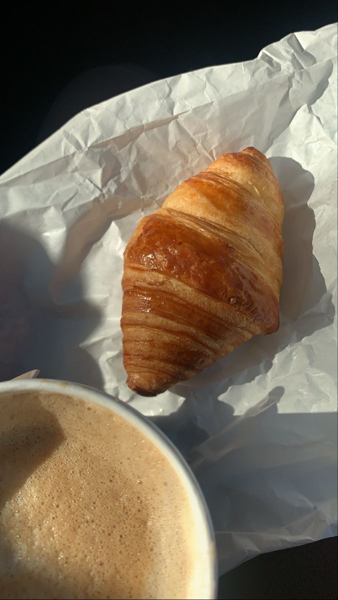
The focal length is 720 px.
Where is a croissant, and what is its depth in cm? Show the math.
Location: (202, 272)
Endpoints: (142, 394), (260, 153)
Size in the image = √((260 − 142)² + (394 − 153)²) = 268 px
True size ≈ 14.0 cm
Depth = focal length × true size ÷ size in the image = 720 × 14.0 ÷ 268 = 37.6 cm
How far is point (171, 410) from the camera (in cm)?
40.7
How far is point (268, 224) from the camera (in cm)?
38.6
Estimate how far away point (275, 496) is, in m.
0.389
